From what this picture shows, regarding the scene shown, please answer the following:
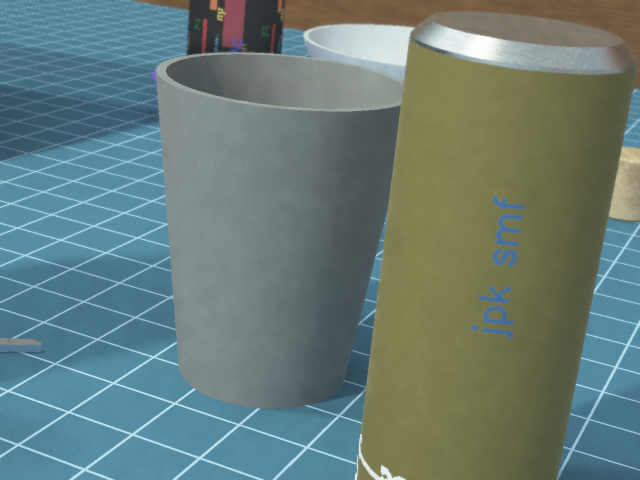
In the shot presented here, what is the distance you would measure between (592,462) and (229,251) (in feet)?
0.42

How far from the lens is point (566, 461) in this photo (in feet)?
1.11

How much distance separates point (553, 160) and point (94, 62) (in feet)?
2.06

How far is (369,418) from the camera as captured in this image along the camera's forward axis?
0.28m

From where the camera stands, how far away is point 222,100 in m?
0.31

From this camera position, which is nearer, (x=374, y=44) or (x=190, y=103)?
(x=190, y=103)

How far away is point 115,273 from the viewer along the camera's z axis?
17.45 inches

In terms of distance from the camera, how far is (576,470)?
33.3cm

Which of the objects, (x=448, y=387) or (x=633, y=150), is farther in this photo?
(x=633, y=150)

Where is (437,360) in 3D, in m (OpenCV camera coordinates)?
(0.028, 0.028, 0.261)

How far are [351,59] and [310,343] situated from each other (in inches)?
15.15

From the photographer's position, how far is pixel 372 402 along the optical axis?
0.28 m

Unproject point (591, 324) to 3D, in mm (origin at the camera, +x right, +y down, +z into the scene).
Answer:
(108, 34, 441)

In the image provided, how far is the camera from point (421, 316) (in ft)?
0.86

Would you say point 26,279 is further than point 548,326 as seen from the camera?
Yes

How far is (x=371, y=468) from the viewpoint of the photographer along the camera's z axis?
0.28m

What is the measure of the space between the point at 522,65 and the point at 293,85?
15.6 cm
